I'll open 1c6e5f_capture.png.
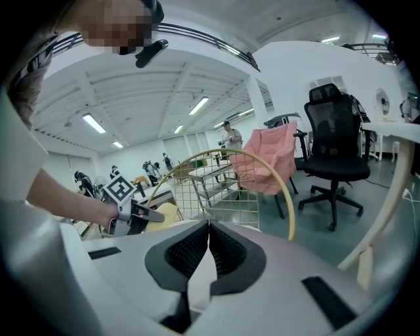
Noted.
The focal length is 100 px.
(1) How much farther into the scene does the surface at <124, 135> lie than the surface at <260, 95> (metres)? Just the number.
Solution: 1.48
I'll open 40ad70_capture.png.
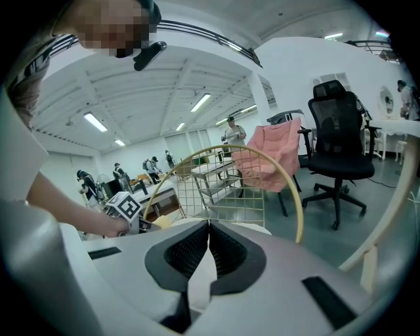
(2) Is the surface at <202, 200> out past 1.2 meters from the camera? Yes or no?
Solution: Yes.
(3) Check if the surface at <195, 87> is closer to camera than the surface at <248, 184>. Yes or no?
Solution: No.
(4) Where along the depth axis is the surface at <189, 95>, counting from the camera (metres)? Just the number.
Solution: 2.80
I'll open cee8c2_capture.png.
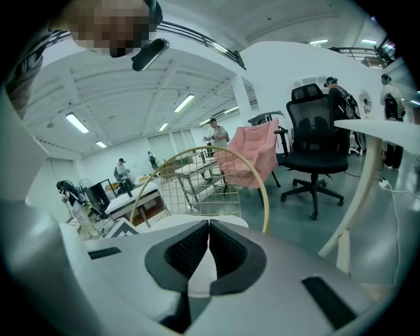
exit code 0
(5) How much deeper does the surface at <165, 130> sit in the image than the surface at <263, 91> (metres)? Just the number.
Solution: 2.50
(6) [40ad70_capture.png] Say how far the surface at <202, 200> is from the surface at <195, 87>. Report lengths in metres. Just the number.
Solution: 3.14
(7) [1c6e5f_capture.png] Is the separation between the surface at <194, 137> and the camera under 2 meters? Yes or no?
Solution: No.
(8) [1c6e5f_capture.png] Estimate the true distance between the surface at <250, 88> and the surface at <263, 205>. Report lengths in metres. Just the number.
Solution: 2.78
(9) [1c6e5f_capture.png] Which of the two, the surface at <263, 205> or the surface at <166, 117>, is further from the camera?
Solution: surface at <166, 117>
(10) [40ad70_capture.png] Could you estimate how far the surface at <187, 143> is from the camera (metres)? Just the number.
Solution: 5.27
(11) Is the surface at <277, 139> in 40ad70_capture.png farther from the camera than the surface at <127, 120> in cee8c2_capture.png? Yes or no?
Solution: No.
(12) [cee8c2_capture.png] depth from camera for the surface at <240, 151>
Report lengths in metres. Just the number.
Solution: 1.32
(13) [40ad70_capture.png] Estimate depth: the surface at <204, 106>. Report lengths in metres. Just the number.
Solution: 4.05
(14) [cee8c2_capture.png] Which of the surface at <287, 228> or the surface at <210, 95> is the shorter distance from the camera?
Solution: surface at <287, 228>
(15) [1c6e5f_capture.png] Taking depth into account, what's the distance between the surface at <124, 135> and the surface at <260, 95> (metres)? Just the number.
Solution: 5.37
